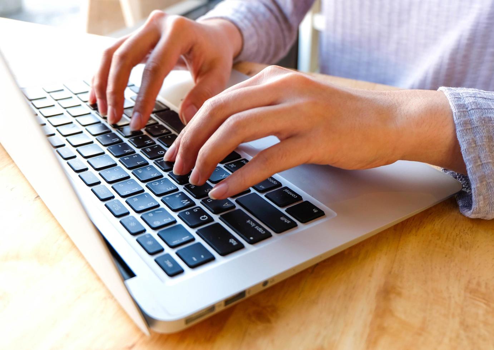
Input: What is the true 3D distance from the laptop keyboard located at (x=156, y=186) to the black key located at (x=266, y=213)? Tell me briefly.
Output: Close to 8.1 cm.
